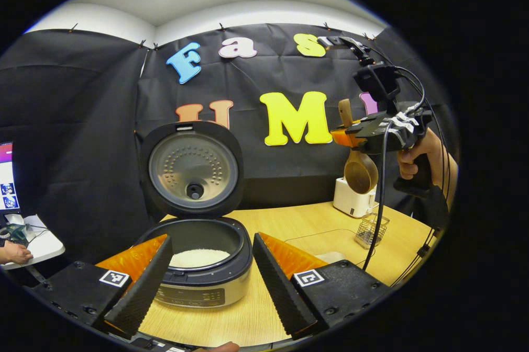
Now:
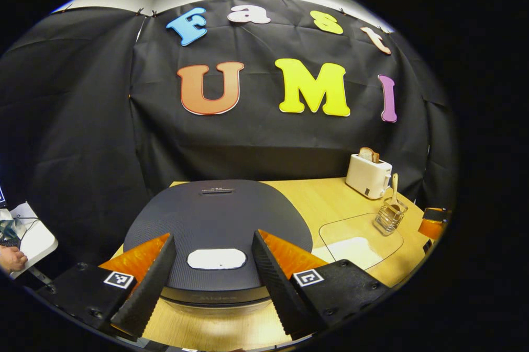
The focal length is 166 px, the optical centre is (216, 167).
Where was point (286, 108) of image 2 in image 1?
[271, 141]
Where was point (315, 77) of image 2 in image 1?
[296, 108]
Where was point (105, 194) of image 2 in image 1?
[110, 217]
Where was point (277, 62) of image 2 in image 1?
[261, 97]
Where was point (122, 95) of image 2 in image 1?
[128, 130]
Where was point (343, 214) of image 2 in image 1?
[324, 235]
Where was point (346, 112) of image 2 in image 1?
[328, 139]
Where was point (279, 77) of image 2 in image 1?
[264, 112]
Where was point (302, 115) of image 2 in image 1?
[286, 147]
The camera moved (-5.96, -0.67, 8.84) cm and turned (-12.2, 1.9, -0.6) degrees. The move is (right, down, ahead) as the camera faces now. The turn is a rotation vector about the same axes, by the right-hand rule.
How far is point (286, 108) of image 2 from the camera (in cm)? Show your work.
Match in image 1: (271, 141)
Lens distortion: too large to triangulate
Depth by eye ≈ 61.0 cm
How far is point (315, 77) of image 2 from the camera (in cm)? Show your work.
Match in image 1: (296, 108)
Lens distortion: too large to triangulate
Depth by eye ≈ 51.3 cm
